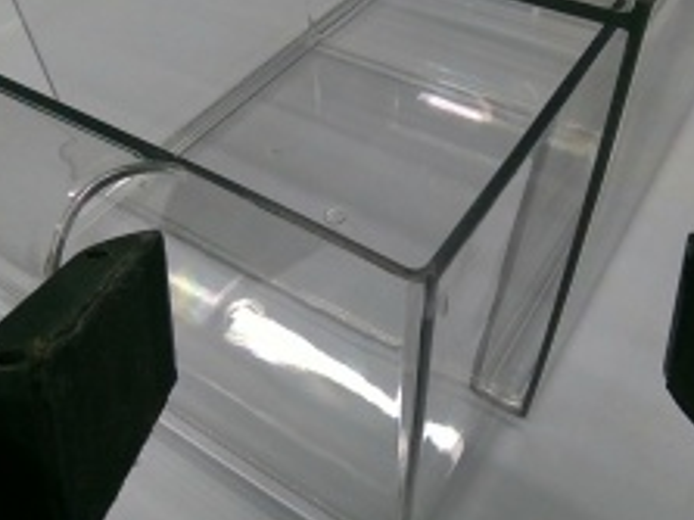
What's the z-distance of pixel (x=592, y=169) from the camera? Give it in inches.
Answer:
Maybe 4.2in.
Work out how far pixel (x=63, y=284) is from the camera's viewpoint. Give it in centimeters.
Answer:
Estimated at 7.9cm.
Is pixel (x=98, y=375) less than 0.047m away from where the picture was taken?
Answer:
no
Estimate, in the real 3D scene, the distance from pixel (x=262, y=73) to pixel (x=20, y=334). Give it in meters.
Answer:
Around 0.212m, point to point.
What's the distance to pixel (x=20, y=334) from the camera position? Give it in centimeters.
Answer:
About 6.9cm.
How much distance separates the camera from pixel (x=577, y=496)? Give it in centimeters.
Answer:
Roughly 15.8cm.
